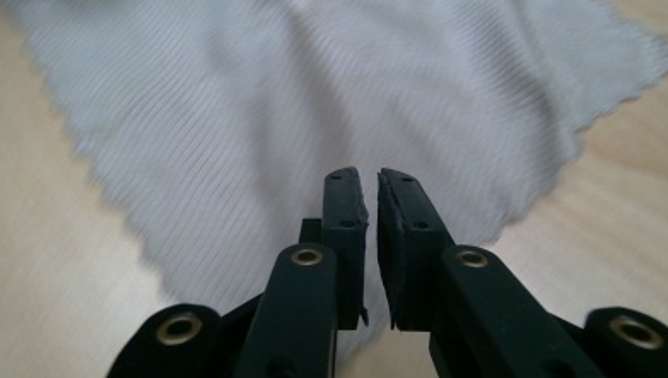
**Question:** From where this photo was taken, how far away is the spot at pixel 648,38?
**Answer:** Approximately 16.9 centimetres.

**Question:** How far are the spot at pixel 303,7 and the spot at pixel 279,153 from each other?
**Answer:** 8.1 centimetres or so.

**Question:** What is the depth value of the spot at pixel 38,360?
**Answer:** It's 11.6 centimetres away.

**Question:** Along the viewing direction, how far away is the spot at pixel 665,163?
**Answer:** 14.2 centimetres from the camera.

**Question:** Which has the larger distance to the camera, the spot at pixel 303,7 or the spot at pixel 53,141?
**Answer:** I'd go with the spot at pixel 303,7.

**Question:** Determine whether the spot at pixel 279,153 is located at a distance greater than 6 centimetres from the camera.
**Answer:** yes

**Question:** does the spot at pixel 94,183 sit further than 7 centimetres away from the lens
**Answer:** yes

